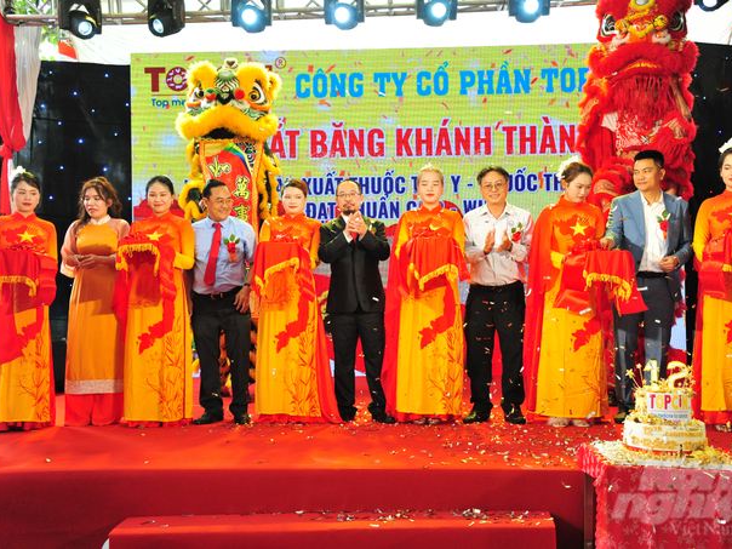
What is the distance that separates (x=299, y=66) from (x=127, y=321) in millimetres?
3257

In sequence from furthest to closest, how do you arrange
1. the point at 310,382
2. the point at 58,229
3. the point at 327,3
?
the point at 58,229
the point at 327,3
the point at 310,382

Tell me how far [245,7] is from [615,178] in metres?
3.33

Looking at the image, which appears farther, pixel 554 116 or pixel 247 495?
pixel 554 116

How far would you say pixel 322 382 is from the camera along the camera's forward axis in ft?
12.9

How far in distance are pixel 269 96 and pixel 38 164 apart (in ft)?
9.02

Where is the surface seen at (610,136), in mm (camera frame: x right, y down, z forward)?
(1730, -979, 4501)

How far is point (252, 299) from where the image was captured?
13.2ft

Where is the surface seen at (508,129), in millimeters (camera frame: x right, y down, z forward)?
(1332, -1359, 5959)

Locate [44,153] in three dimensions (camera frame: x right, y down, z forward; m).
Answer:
(-3.12, -1.18, 6.30)

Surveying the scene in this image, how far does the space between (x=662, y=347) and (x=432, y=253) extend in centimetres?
144

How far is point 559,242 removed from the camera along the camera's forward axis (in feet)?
12.4

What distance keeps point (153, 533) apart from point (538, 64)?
5089 millimetres

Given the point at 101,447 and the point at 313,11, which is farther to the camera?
the point at 313,11

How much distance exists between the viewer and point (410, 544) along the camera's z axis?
8.48ft

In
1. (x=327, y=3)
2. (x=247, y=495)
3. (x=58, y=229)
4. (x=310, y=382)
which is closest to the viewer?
(x=247, y=495)

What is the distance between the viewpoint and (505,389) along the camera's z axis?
3.88m

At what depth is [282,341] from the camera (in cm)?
390

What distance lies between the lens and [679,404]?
8.47 ft

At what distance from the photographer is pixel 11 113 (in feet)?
17.8

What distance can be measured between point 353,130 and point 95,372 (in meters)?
3.25

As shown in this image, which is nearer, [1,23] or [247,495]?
[247,495]

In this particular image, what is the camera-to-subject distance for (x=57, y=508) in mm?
2888
